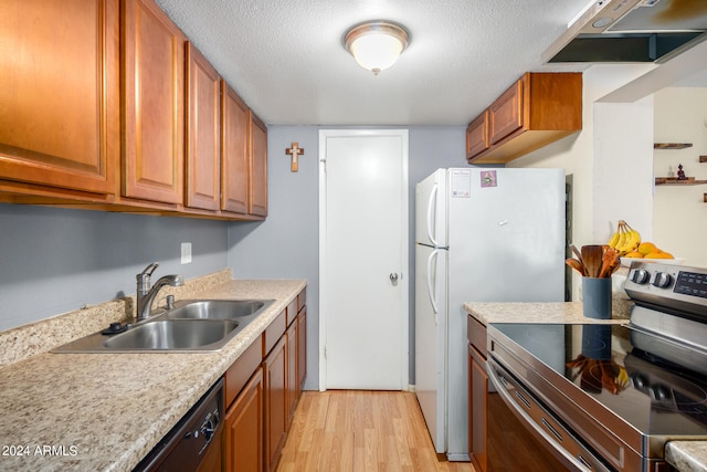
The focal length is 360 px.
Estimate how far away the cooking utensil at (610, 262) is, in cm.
155.8
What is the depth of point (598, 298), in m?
1.582
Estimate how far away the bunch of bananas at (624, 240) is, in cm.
173.3
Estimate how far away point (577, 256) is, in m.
1.646
